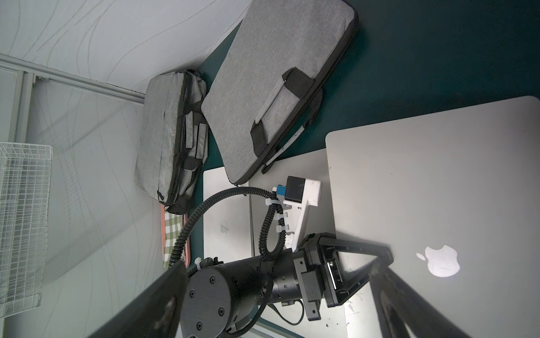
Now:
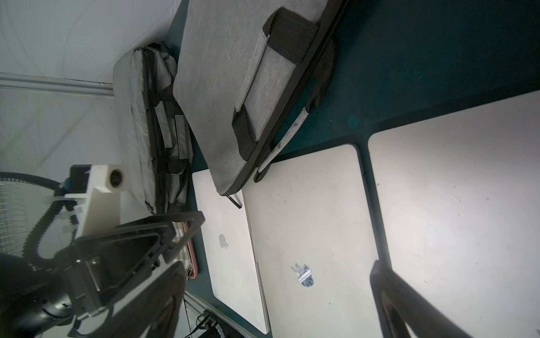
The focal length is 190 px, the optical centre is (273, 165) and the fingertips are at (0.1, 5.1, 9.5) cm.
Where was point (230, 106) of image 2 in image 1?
[250, 119]
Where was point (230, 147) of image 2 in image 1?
[246, 147]
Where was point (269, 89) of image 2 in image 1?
[281, 111]
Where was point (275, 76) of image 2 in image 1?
[286, 104]
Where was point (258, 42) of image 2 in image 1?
[278, 83]
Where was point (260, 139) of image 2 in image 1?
[270, 142]
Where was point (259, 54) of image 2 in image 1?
[277, 90]
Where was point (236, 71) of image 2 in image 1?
[259, 98]
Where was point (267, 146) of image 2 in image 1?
[273, 149]
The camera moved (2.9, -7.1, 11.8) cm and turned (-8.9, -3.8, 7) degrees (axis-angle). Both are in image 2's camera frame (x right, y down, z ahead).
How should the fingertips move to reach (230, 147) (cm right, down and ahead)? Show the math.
Match in image 1: (246, 147)
Lens distortion: small
Without the rotation = (246, 147) rotated by (8.9, 3.8, -7) degrees = (254, 120)
Shift in y = 120 - 147 = -27 px
Pixels from centre = 120 - 165 = -45 px
Depth = (focal length * move down - pixels from centre * move ahead) / shift = (190 * (-7.1) - (-45) * 11.8) / (-27) = (-1349 - (-531)) / (-27) = -818 / (-27) = 30.3 cm
Right of the camera ~ -7.0 cm
Down from the camera ~ -2.7 cm
Offset = (right, down, depth) - fingertips = (-7.0, -2.7, 30.3) - (0.1, 5.1, 9.5) = (-7.1, -7.8, 20.8) cm
Between the fingers? no
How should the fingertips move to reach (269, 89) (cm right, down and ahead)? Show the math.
Match in image 1: (281, 111)
Lens distortion: small
Without the rotation = (281, 111) rotated by (8.9, 3.8, -7) degrees = (286, 76)
Shift in x = 286 - 269 = 17 px
Pixels from centre = 286 - 273 = 13 px
Depth = (focal length * move right - pixels from centre * move ahead) / shift = (190 * 2.9 - 13 * 11.8) / 17 = (551 - 153.4) / 17 = 397.6 / 17 = 23.4 cm
Right of the camera ~ -0.5 cm
Down from the camera ~ -8.8 cm
Offset = (right, down, depth) - fingertips = (-0.5, -8.8, 23.4) - (0.1, 5.1, 9.5) = (-0.6, -13.9, 13.9) cm
Between the fingers? no
